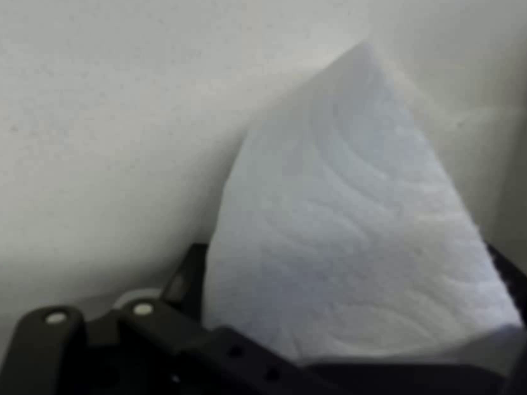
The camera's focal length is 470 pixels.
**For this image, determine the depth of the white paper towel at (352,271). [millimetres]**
~122 millimetres

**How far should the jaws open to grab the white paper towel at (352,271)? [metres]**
~0.075 metres

